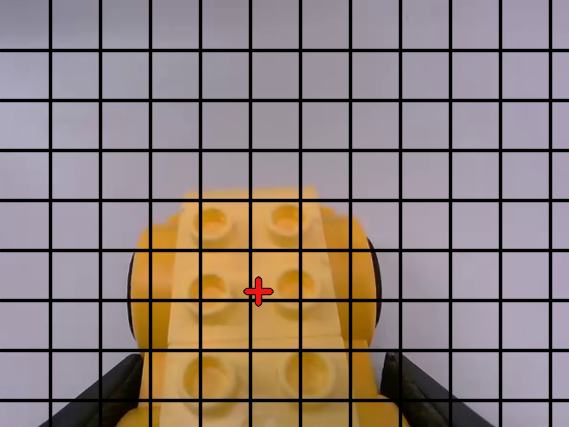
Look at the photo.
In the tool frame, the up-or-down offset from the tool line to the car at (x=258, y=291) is 1.3 inches up.
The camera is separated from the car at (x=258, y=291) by 2.8 inches.
